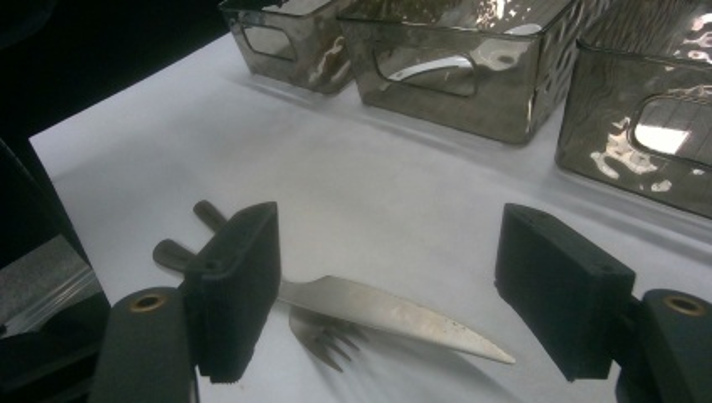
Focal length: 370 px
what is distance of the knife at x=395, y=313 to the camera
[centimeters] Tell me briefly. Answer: The distance between the lens and the knife at x=395, y=313 is 16.7 centimeters.
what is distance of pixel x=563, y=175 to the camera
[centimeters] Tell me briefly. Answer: The distance between the lens and pixel x=563, y=175 is 22.0 centimeters.
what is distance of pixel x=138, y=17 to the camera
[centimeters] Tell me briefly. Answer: The distance between the lens and pixel x=138, y=17 is 100.4 centimeters.
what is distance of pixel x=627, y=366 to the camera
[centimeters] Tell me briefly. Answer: The distance between the lens and pixel x=627, y=366 is 6.5 centimeters.
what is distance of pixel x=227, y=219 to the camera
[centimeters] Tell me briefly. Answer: The distance between the lens and pixel x=227, y=219 is 26.5 centimeters.
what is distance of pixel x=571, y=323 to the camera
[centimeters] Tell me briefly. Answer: The distance between the lens and pixel x=571, y=323 is 7.3 centimeters.
